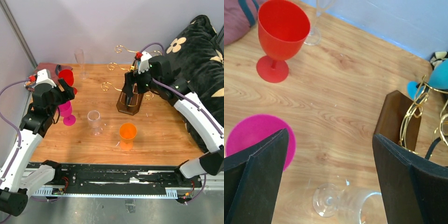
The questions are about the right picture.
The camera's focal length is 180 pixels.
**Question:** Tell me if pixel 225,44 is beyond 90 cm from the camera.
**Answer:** No

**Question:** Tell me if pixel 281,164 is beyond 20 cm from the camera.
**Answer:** No

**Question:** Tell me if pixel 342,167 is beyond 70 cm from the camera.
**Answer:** No

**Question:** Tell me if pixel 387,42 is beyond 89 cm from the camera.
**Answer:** No

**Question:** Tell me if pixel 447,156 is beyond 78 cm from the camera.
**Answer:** No

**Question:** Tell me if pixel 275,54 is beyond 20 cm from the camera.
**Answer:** Yes

